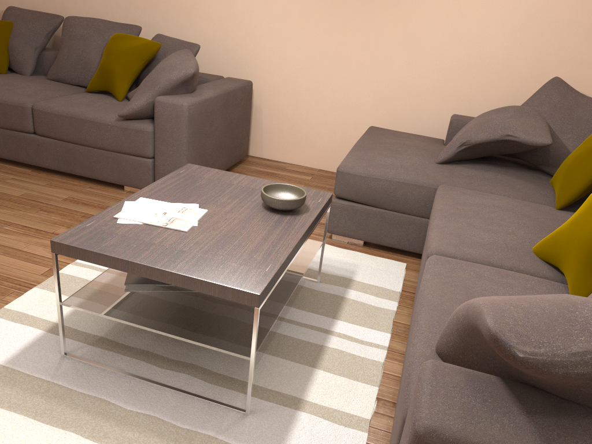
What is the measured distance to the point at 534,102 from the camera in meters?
3.60

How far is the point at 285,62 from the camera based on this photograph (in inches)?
182

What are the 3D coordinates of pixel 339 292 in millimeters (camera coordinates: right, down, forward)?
(245, 397, 2876)

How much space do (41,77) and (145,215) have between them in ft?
10.8

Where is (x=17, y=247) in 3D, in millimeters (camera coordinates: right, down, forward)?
(-1615, 146, 2974)

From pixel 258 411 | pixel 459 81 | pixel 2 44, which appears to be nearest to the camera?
pixel 258 411

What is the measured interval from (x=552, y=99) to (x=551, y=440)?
3.05 m

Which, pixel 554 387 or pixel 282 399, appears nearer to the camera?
pixel 554 387

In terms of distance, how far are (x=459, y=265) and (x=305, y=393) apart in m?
0.84

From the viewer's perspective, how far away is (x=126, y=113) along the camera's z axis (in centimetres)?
358

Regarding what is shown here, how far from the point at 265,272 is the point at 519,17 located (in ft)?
10.8

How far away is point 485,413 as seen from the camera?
1.08m

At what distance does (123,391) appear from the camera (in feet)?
6.68

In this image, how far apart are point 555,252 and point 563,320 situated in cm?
118

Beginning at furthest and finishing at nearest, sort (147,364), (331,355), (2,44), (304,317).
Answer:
(2,44) > (304,317) > (331,355) > (147,364)

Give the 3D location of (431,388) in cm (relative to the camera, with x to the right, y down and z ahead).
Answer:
(30, 37, 113)

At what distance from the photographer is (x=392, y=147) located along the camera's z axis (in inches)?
143

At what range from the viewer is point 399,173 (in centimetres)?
321

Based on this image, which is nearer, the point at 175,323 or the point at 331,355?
the point at 175,323

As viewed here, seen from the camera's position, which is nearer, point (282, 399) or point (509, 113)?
point (282, 399)

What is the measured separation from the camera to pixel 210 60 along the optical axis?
15.8 ft

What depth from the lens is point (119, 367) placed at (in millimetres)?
2150

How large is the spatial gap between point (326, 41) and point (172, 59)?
141 cm
